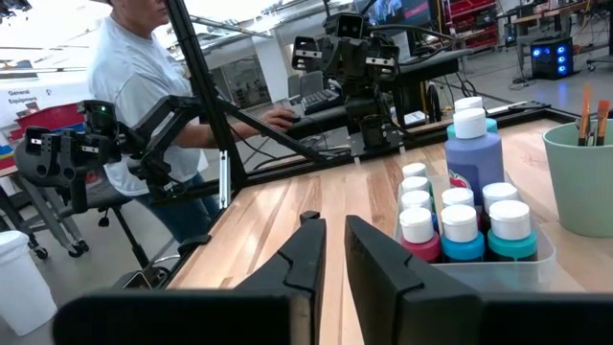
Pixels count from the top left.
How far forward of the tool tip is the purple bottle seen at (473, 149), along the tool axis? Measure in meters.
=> 0.179
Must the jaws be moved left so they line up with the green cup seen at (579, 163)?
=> no
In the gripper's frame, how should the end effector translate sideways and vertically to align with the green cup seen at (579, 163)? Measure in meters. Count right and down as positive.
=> [+0.255, +0.040]
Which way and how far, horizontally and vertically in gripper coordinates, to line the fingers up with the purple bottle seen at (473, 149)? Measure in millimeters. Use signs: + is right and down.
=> [+143, +24]
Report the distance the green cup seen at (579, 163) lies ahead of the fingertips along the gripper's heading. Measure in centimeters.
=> 18.9
